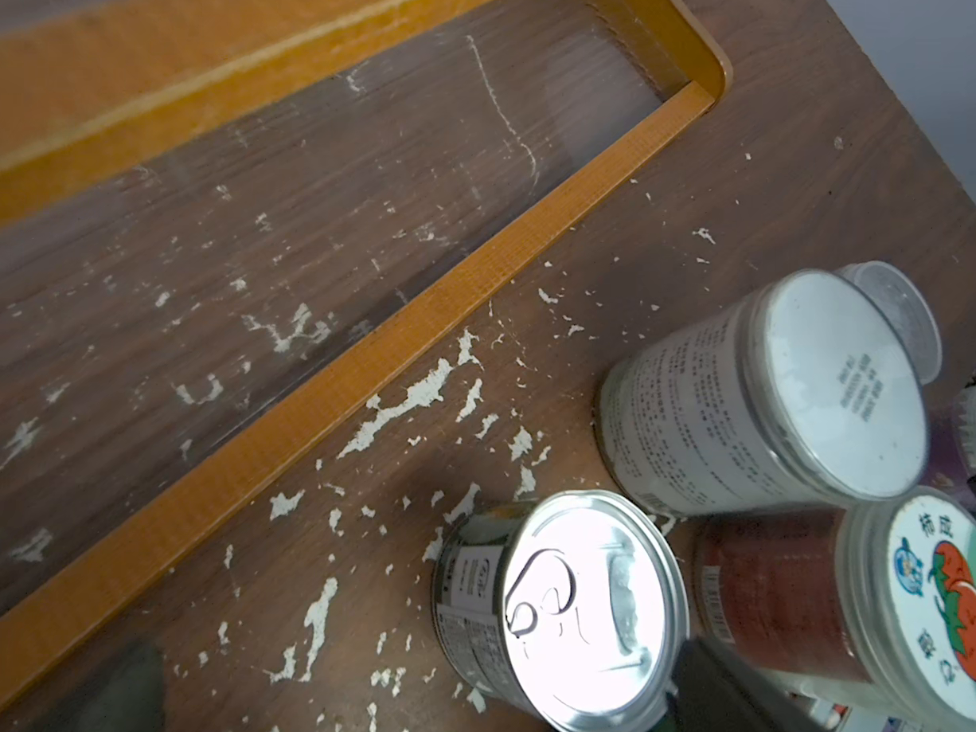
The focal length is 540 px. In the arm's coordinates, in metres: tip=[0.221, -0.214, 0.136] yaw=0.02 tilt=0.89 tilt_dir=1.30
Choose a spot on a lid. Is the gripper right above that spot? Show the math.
Lid: at (594, 600)
Spot straight below the gripper: (304, 621)
Offset right in the picture ≈ 0.089 m
Offset up in the picture ≈ 0.006 m
Picture right, in the arm's axes = (cos(yaw), sin(yaw)) = (cos(0.02), sin(0.02)) = (1.000, 0.020)
Picture up, in the arm's axes = (-sin(yaw), cos(yaw)) = (-0.020, 1.000)
Move = offset right × picture right + offset up × picture up = 0.089 × (1.000, 0.020) + 0.006 × (-0.020, 1.000) = (0.089, 0.008) m
Goal = tip + move = (0.221, -0.214) + (0.089, 0.008) = (0.310, -0.206) m
Length of the move = √(0.089² + 0.008²) = 0.089 m
Lined up (within 0.02 m)? 0.089 ≥ 0.02, so no
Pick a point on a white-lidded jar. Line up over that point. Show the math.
White-lidded jar: at (764, 412)
Spot straight below the gripper: (304, 621)
Offset right in the picture ≈ 0.147 m
Offset up in the picture ≈ 0.065 m
Picture right, in the arm's axes = (cos(yaw), sin(yaw)) = (cos(0.02), sin(0.02)) = (1.000, 0.020)
Picture up, in the arm's axes = (-sin(yaw), cos(yaw)) = (-0.020, 1.000)
Move = offset right × picture right + offset up × picture up = 0.147 × (1.000, 0.020) + 0.065 × (-0.020, 1.000) = (0.146, 0.068) m
Goal = tip + move = (0.221, -0.214) + (0.146, 0.068) = (0.367, -0.146) m
Length of the move = √(0.146² + 0.068²) = 0.161 m
Lined up to begin with (within 0.02 m)? 0.161 ≥ 0.02, so no
